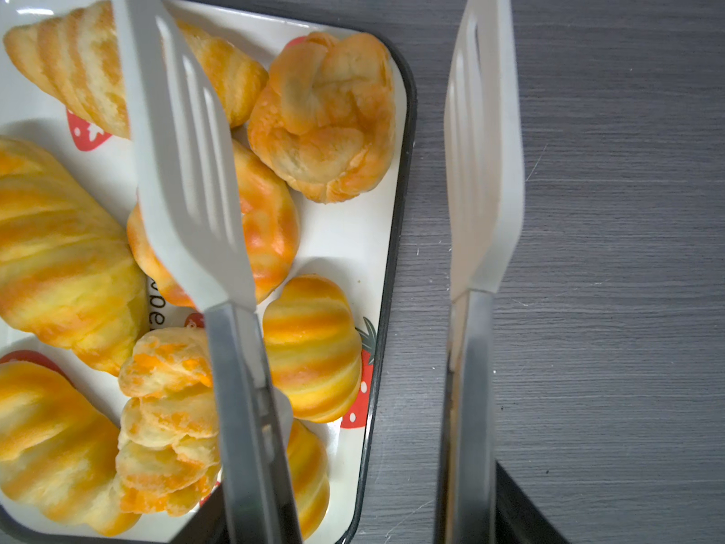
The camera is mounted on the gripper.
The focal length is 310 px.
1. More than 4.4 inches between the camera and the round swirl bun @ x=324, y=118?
Yes.
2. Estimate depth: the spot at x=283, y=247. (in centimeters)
19.6 centimeters.
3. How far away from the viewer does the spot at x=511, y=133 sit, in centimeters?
6.3 centimeters.
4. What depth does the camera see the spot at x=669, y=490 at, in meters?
0.247 meters.
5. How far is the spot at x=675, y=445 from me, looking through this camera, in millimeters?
243 millimeters.
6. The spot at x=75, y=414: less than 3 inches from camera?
No.
